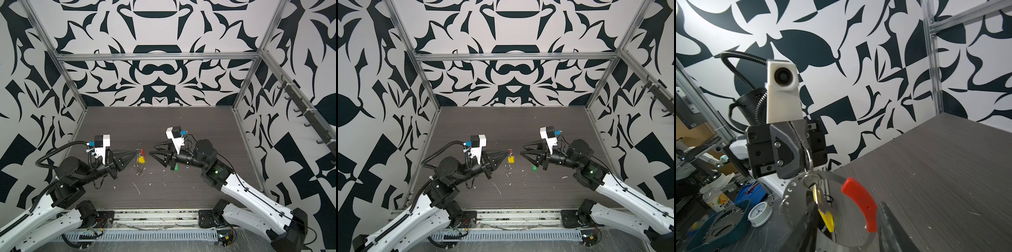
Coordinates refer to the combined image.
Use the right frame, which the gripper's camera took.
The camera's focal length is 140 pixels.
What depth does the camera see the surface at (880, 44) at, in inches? approx. 25.9 inches
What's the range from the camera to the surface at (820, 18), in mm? approx. 581 millimeters
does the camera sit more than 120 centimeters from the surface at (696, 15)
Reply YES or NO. NO
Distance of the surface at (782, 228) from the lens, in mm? approx. 552 millimeters
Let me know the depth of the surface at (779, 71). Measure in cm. approx. 17.8 centimeters
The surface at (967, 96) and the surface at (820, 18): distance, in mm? approx. 725 millimeters
